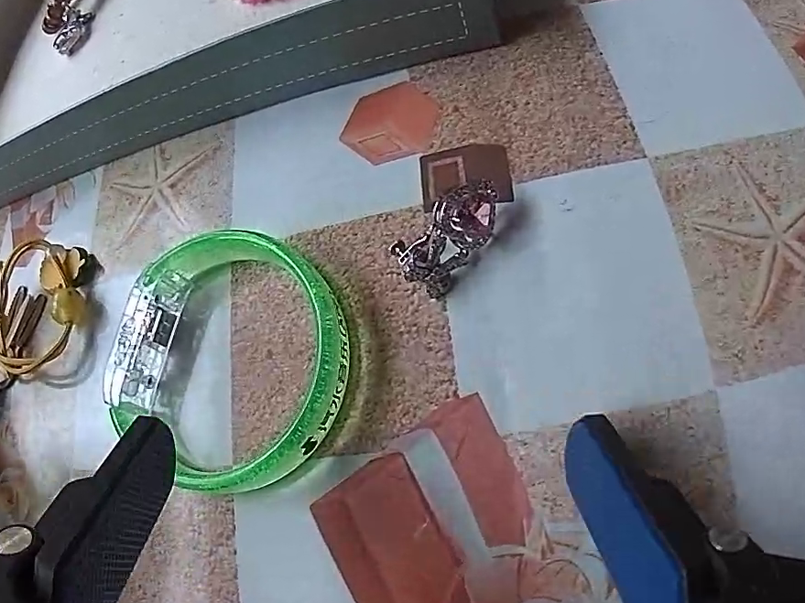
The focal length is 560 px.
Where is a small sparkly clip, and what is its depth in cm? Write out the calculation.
Pixel: (462, 225)
Endpoints: (410, 280), (489, 182)
Size in pixels = √((489 − 410)² + (280 − 182)²) = 126 px
Actual size ≈ 3.2 cm
Depth = focal length × actual size / size in pixels = 560 × 3.2 / 126 = 14.2 cm
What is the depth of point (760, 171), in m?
0.13
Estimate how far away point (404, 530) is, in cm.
12.6
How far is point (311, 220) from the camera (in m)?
0.17
